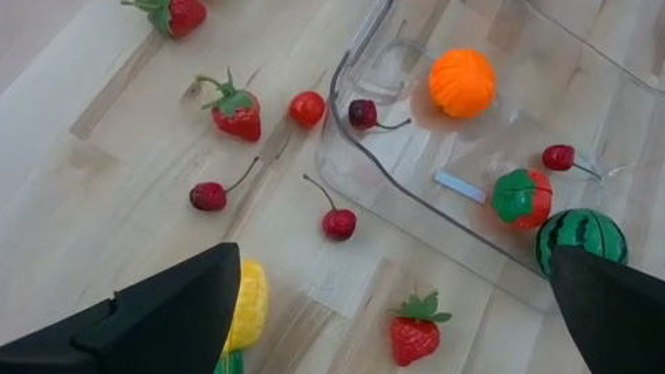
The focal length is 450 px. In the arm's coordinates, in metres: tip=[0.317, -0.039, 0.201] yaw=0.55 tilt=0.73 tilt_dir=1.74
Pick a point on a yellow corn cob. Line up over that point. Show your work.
Yellow corn cob: at (251, 304)
Going straight down, the gripper lands at: (277, 310)
Offset right in the image ≈ -0.020 m
Offset up in the image ≈ 0.000 m
Image right, in the arm's axes = (cos(yaw), sin(yaw)) = (cos(0.55), sin(0.55)) = (0.853, 0.523)
Image up, in the arm's axes = (-sin(yaw), cos(yaw)) = (-0.523, 0.853)
Move = offset right * image right + offset up * image up = -0.020 * (0.853, 0.523) + 0.000 * (-0.523, 0.853) = (-0.017, -0.010) m
New position = tip + move = (0.317, -0.039) + (-0.017, -0.010) = (0.300, -0.049) m
Length of the move = sqrt((-0.017)^2 + (-0.010)^2) = 0.01972 m
Lined up to begin with (within 0.02 m)? 0.01972 < 0.02, so yes
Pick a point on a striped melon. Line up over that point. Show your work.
Striped melon: at (580, 228)
Going straight down, the gripper lands at: (277, 310)
Offset right in the image ≈ 0.198 m
Offset up in the image ≈ 0.055 m
Image right, in the arm's axes = (cos(yaw), sin(yaw)) = (cos(0.55), sin(0.55)) = (0.853, 0.523)
Image up, in the arm's axes = (-sin(yaw), cos(yaw)) = (-0.523, 0.853)
Move = offset right * image right + offset up * image up = 0.198 * (0.853, 0.523) + 0.055 * (-0.523, 0.853) = (0.140, 0.150) m
New position = tip + move = (0.317, -0.039) + (0.140, 0.150) = (0.457, 0.111) m
Length of the move = sqrt(0.140^2 + 0.150^2) = 0.205 m
Lined up to begin with (within 0.02 m)? 0.205 >= 0.02, so no
